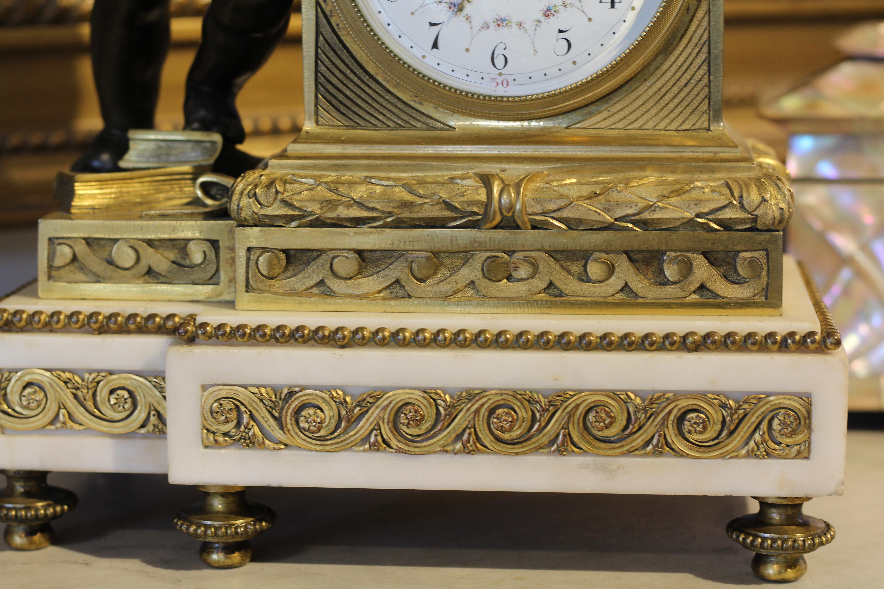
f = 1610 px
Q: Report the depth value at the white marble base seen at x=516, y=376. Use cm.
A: 41.5
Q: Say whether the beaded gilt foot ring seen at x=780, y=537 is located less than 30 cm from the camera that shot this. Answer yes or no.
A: no
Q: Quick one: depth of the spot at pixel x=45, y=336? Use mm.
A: 434
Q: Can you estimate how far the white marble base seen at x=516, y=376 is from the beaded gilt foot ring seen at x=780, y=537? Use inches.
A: 3.2
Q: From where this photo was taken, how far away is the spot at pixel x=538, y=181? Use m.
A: 0.426
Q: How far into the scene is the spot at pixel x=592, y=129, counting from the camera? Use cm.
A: 44.6
